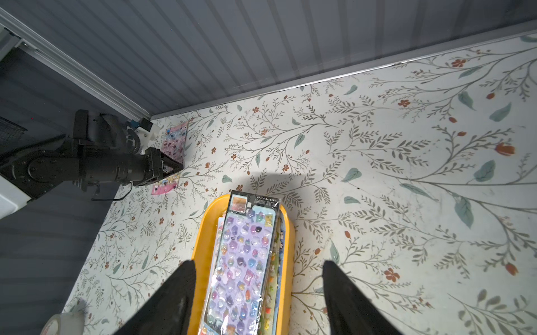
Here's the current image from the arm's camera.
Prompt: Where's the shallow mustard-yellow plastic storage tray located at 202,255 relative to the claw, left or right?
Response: left

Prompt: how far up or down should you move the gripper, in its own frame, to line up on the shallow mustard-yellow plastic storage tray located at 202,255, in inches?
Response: down by 7.3

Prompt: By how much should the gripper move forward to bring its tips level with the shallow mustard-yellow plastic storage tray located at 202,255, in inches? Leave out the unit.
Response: 6.2

